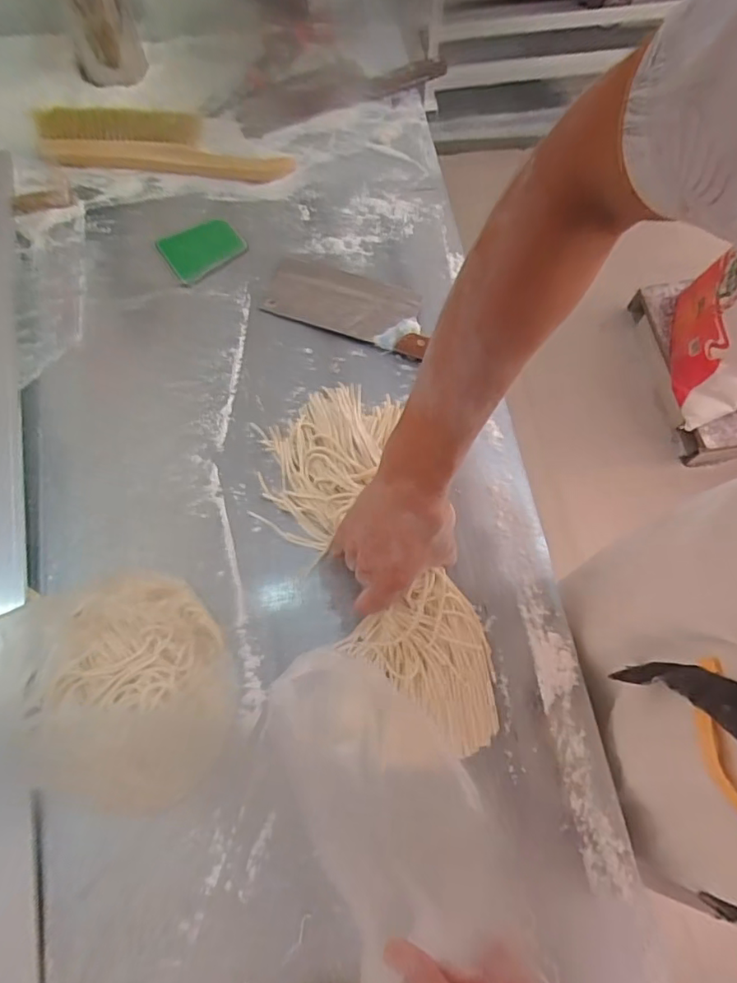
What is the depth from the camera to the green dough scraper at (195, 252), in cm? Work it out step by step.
Edges: (169, 267), (232, 227)
True size parallel to the image plane ≈ 9.5 cm
Size in the image = √((232 - 169)² + (267 - 227)²) = 75 px
Focal length ≈ 570 px
Distance = focal length · true size / size in the image = 570 · 9.5 / 75 = 72.2 cm
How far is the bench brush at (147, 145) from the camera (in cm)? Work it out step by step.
Edges: (37, 137), (294, 160)
True size parallel to the image plane ≈ 34.3 cm
Size in the image = √((294 - 37)² + (160 - 137)²) = 258 px
Distance = focal length · true size / size in the image = 570 · 34.3 / 258 = 75.8 cm
